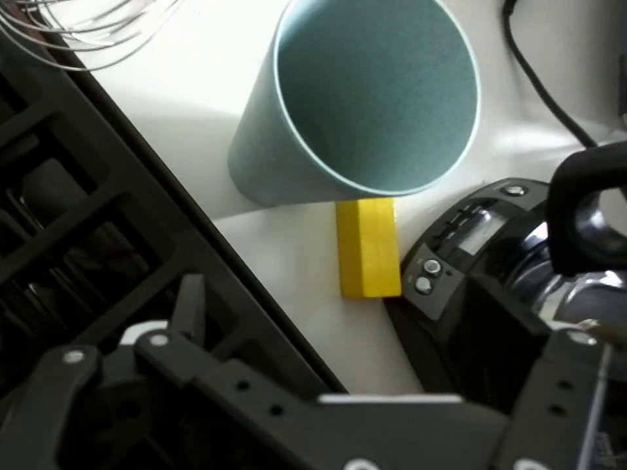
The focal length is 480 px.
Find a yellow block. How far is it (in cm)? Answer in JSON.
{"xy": [371, 248], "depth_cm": 29.2}
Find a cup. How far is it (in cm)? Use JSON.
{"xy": [358, 104], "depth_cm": 22.8}
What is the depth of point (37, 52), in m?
0.241
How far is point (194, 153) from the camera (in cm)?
29.2
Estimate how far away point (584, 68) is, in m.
0.387
